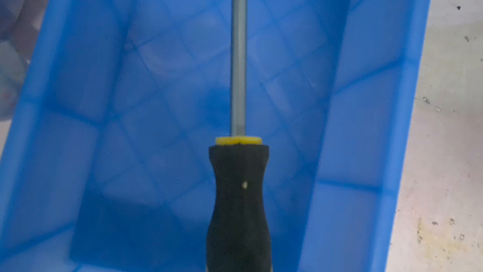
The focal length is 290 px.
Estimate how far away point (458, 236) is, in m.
0.171
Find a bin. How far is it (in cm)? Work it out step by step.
Pixel: (411, 94)
Edge pixels: (23, 86), (405, 150)
Size in the image = sqrt((405 - 23)^2 + (150 - 86)^2) = 387 px
Physical size: about 13.2 cm
Depth = focal length * physical size / size in the image = 290 * 13.2 / 387 = 9.9 cm
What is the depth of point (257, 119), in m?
0.156
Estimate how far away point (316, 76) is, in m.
0.163
